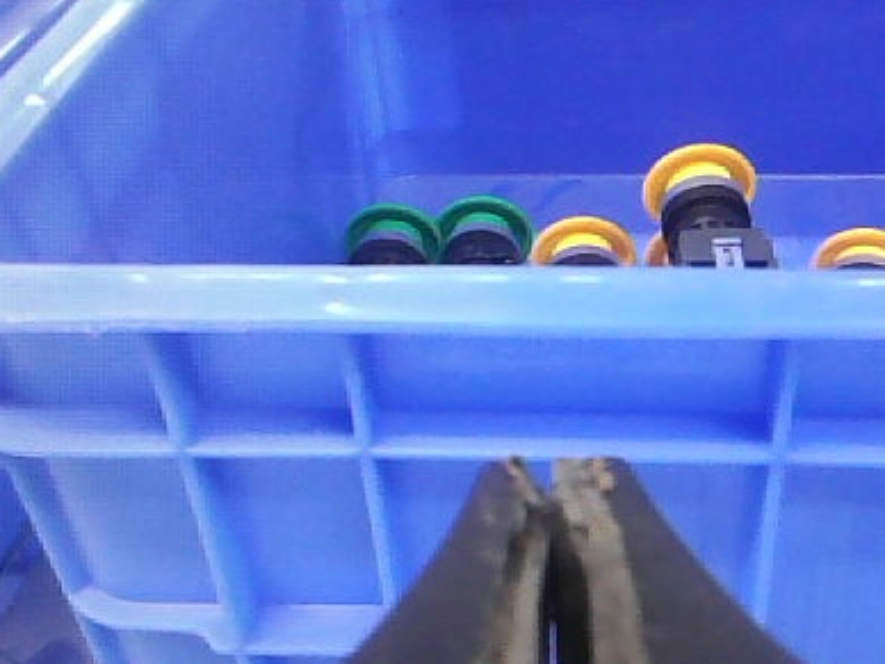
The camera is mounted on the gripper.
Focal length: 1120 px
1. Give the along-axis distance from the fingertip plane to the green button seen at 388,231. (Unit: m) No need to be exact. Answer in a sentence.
The remaining forward travel before the fingers are even with the green button seen at 388,231 is 0.29 m.
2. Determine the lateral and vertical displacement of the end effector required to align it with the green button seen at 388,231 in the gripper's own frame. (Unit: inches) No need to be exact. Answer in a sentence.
The in-plane displacement from the gripper axis to the green button seen at 388,231 amounts to 2 in to the left and 2 in down.
